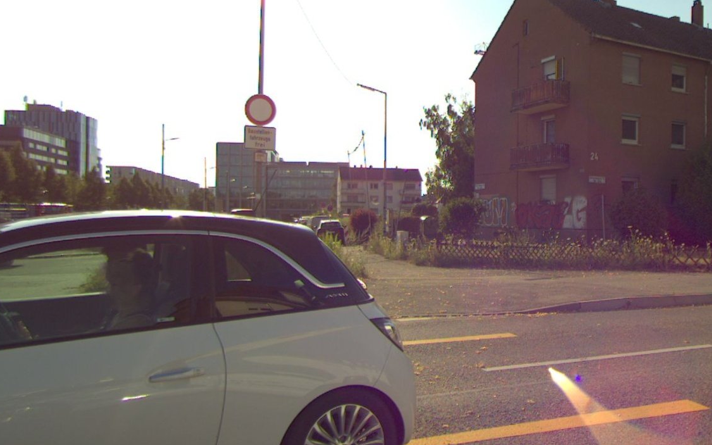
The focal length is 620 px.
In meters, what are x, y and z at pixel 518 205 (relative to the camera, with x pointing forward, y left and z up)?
(31.33, -8.41, 0.84)

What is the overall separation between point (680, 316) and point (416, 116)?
51715 mm

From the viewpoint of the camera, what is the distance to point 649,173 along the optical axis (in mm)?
28557

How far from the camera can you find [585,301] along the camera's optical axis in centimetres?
978

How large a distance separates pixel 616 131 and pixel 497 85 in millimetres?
7521

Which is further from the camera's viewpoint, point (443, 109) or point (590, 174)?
point (443, 109)

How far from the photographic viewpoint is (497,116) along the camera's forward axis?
108ft

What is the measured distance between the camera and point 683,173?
26.1 metres

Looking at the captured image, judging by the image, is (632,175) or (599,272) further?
(632,175)

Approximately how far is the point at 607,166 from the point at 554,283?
17992 millimetres

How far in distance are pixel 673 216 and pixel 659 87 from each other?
664 cm

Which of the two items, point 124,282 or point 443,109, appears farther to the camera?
point 443,109

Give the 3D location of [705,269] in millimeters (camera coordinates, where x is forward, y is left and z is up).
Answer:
(14259, -8549, -1117)

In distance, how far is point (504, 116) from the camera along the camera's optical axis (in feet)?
106

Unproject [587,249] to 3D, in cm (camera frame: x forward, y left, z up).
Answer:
(1727, -671, -75)

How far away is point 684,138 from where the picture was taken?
29.5m

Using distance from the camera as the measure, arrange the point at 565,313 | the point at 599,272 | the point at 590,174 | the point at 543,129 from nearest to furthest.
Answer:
1. the point at 565,313
2. the point at 599,272
3. the point at 590,174
4. the point at 543,129

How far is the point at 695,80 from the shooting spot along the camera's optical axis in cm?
2971

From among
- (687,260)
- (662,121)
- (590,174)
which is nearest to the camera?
(687,260)

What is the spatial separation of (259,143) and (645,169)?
22.4m

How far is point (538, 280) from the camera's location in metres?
12.1

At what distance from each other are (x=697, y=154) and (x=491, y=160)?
1097 cm

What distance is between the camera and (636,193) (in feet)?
77.4
